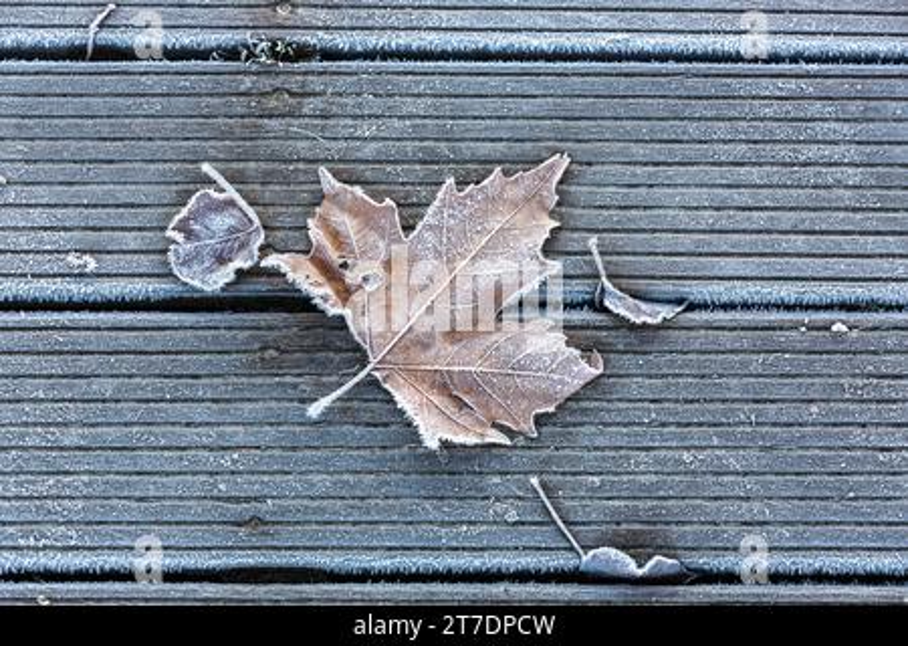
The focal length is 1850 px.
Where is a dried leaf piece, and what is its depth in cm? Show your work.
Position in the image: (432, 354)
Edges: (323, 172), (549, 410)
Apparent size = √((549 - 323)² + (410 - 172)²) = 328 px
True size ≈ 18.3 cm
Depth = focal length · true size / apparent size = 1850 · 18.3 / 328 = 103.2 cm
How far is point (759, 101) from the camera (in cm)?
107.8
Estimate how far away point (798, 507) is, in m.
1.057
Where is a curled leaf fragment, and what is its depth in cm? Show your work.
Position in the image: (614, 556)
Edges: (531, 483), (685, 580)
Apparent size = √((685 - 531)² + (580 - 483)²) = 182 px
True size ≈ 10.3 cm
Depth = focal length · true size / apparent size = 1850 · 10.3 / 182 = 104.7 cm
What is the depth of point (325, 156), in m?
1.070
